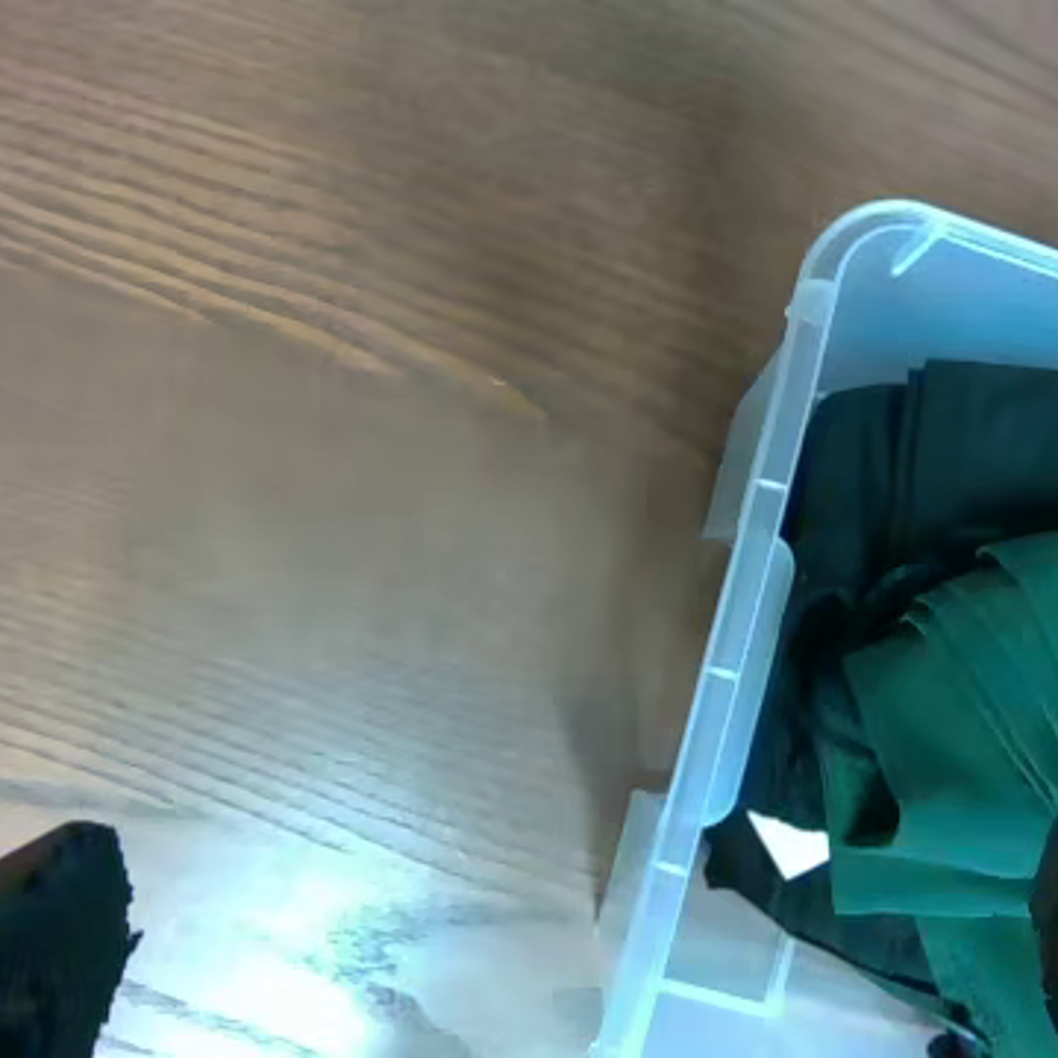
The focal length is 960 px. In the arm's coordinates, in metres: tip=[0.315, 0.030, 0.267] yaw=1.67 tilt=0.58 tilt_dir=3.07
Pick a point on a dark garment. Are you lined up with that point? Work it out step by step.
Dark garment: pixel (974, 456)
Going straight down, the gripper lands at: (475, 697)
Error right in the image ~ 0.155 m
Error up in the image ~ 0.082 m
Image right, in the arm's axes = (cos(yaw), sin(yaw)) = (cos(1.67), sin(1.67)) = (-0.099, 0.995)
Image up, in the arm's axes = (-sin(yaw), cos(yaw)) = (-0.995, -0.099)
Move = error right * image right + error up * image up = 0.155 * (-0.099, 0.995) + 0.082 * (-0.995, -0.099) = (-0.097, 0.146) m
New position = tip + move = (0.315, 0.030) + (-0.097, 0.146) = (0.218, 0.176) m
Length of the move = sqrt((-0.097)**2 + 0.146**2) = 0.175 m
Lined up (within 0.02 m)? 0.175 >= 0.02, so no
